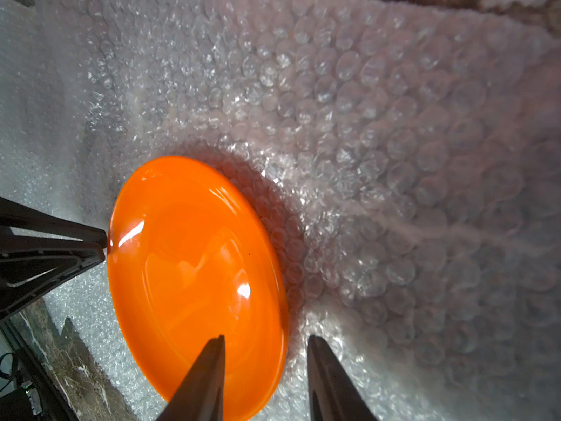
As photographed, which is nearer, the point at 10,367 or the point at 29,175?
the point at 29,175

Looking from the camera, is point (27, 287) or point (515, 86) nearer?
point (515, 86)

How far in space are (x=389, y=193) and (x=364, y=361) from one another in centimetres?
7.1

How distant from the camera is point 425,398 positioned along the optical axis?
9.9 cm

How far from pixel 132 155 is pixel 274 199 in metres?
0.126

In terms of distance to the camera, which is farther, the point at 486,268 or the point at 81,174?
the point at 81,174

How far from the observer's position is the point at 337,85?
0.343 feet

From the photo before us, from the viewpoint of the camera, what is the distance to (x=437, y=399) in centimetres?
9.8

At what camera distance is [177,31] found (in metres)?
0.143

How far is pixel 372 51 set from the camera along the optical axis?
0.098 metres

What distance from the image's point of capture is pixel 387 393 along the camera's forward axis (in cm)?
10.6

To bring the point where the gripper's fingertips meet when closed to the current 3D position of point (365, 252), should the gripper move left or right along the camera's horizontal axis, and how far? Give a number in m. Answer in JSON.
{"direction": "right", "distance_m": 0.043}

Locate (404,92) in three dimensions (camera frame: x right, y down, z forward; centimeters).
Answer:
(4.6, -4.2, 9.4)

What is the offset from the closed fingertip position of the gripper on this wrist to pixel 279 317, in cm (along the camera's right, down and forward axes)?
(0.6, -0.6, 1.6)

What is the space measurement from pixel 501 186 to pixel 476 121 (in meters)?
0.022

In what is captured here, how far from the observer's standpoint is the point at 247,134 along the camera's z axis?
4.98 inches

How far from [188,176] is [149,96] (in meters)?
0.081

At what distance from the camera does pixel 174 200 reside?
5.30 inches

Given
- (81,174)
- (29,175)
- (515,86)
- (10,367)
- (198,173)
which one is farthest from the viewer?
(10,367)

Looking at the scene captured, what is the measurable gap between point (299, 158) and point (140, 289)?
0.462 ft

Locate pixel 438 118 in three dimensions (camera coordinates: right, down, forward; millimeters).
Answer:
(56, -31, 91)

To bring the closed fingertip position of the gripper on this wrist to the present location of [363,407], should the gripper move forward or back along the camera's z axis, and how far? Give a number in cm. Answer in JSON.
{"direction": "back", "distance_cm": 3.2}

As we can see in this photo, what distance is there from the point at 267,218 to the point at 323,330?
2.30 inches

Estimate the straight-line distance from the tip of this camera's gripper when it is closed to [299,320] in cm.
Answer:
3.3

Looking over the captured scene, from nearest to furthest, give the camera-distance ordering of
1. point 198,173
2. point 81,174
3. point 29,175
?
1. point 198,173
2. point 81,174
3. point 29,175

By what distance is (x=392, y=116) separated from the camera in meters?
0.097

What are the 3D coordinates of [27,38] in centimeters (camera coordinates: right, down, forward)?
(-28.0, -17.7, 24.2)
